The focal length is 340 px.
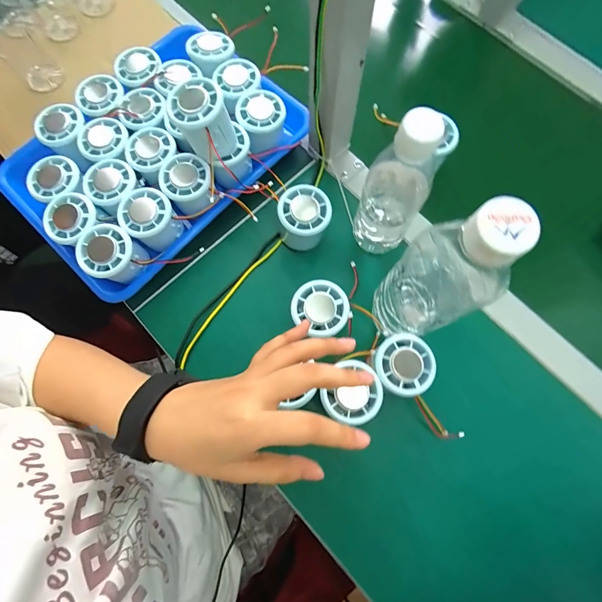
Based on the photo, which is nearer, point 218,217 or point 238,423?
point 238,423

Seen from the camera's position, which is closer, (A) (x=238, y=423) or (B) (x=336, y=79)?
(A) (x=238, y=423)

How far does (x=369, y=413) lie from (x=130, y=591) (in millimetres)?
224

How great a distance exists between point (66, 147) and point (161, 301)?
0.21 m

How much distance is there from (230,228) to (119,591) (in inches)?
13.53

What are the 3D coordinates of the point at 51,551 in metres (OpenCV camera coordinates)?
(-0.156, 0.156, 0.209)

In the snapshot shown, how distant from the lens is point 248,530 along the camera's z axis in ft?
1.60

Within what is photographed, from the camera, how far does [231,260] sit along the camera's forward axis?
17.06 inches

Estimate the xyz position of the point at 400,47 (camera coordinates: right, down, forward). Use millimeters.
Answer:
(252, -641, 848)

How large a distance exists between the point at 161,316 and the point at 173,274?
5.4cm

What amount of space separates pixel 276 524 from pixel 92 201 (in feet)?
1.68

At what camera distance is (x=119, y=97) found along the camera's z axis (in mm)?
393

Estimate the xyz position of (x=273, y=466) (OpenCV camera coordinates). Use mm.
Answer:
(-19, 113, 231)

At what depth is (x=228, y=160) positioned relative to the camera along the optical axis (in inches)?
14.59

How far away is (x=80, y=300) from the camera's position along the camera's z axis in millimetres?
700

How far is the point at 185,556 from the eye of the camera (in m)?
0.39

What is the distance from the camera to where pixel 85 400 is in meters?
0.30

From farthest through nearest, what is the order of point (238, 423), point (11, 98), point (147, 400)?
1. point (11, 98)
2. point (147, 400)
3. point (238, 423)

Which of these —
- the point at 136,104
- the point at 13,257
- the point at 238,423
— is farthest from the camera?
the point at 13,257

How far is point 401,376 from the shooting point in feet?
1.03

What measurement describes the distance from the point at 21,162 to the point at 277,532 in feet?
2.03

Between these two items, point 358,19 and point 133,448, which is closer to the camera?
point 133,448

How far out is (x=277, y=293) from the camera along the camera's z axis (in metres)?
0.42
